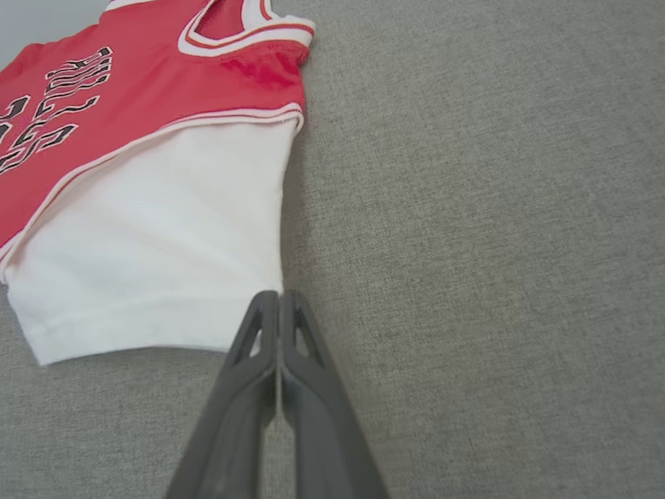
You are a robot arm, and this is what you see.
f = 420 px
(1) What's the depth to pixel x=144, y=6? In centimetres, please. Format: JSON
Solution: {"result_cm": 33.2}
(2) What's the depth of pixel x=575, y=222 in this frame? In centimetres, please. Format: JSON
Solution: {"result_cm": 15.0}
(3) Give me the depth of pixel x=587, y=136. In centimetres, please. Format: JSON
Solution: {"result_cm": 16.7}
